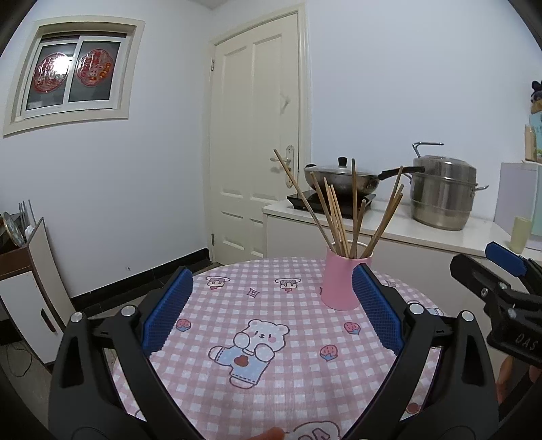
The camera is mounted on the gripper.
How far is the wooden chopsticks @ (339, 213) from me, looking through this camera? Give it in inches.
15 in
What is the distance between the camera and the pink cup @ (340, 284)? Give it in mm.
319 mm
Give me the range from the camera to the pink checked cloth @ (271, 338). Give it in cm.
27 cm
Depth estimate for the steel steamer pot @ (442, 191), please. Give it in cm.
51 cm
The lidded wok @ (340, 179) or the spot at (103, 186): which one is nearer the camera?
The lidded wok @ (340, 179)
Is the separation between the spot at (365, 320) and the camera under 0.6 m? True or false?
True
